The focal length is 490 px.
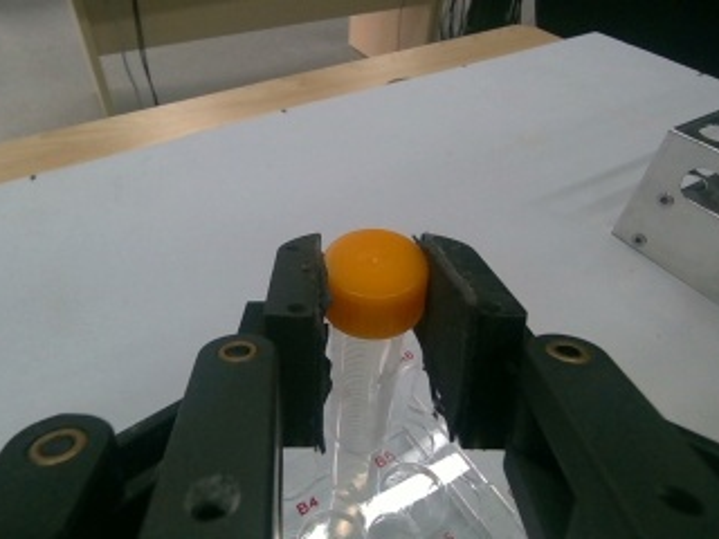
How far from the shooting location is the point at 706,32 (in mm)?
1033

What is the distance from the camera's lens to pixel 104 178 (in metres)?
0.330

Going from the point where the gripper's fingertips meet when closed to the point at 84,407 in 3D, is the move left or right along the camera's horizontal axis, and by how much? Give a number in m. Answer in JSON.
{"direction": "left", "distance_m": 0.125}

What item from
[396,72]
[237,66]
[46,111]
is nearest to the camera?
[396,72]

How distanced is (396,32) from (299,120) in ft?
5.775

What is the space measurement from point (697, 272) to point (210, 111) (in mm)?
391

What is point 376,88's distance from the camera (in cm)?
44.9

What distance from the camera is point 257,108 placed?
1.480 feet

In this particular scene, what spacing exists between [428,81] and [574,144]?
5.78 inches

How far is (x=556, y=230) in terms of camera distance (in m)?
0.320

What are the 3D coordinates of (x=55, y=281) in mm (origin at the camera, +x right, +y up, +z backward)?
(-171, -7, -260)

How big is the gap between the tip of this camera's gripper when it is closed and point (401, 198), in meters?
0.229

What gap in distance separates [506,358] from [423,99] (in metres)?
0.394

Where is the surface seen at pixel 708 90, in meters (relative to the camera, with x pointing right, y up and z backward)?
(0.323, 0.166, -0.477)

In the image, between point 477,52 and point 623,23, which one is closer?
point 477,52

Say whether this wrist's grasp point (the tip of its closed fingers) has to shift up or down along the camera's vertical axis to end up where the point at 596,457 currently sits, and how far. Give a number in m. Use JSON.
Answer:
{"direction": "down", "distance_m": 0.019}

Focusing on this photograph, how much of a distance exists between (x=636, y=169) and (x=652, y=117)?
9.2 centimetres

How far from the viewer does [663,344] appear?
26.0 centimetres

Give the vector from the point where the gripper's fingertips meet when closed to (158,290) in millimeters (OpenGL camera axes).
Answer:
(-112, -10, -149)

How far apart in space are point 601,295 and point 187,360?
0.738 feet

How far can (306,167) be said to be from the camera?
35.3cm

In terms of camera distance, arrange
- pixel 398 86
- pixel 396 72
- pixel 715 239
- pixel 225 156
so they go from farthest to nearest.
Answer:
pixel 396 72 > pixel 398 86 > pixel 225 156 > pixel 715 239

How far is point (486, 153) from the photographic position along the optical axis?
37.9 centimetres

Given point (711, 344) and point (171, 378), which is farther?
point (711, 344)

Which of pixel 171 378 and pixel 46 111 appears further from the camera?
pixel 46 111

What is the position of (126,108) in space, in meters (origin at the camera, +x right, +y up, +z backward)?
(-0.754, 0.521, -1.520)

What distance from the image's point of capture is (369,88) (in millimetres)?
490
